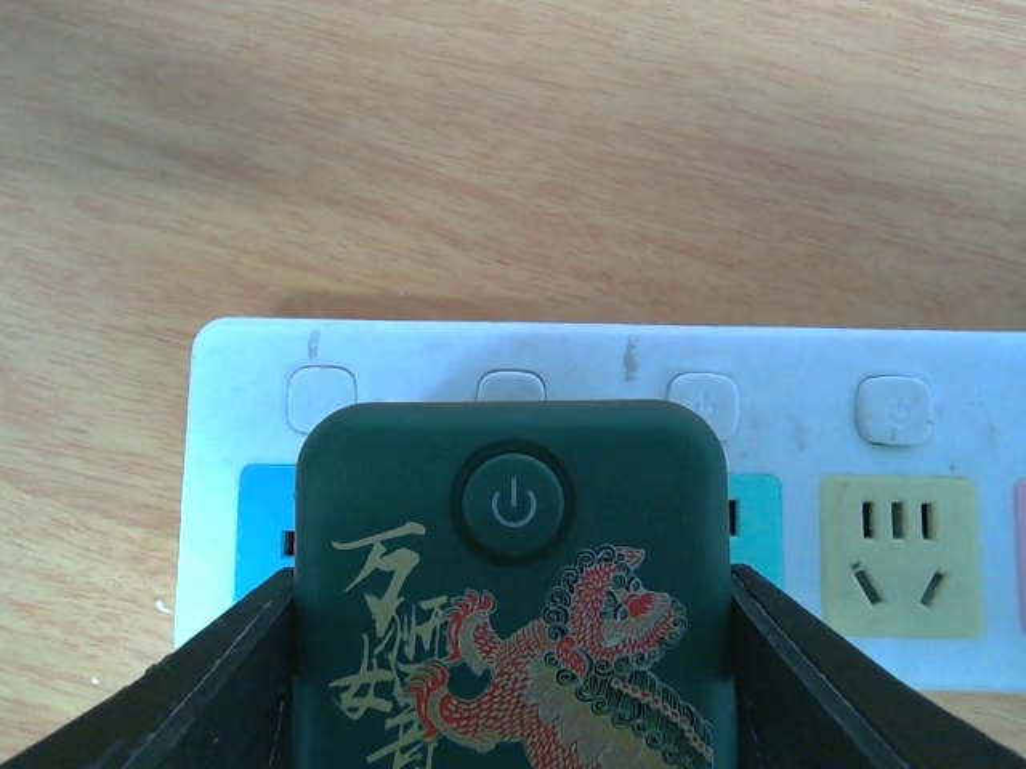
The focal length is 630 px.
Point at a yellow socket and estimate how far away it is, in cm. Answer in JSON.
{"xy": [898, 551], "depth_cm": 13.3}
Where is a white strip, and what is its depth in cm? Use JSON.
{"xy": [242, 369], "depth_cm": 13.9}
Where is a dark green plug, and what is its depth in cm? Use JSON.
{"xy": [513, 563], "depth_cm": 7.7}
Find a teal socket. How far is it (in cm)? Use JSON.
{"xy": [757, 521], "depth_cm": 13.4}
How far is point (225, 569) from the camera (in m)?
0.135
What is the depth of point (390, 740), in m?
0.075
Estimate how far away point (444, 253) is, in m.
0.172
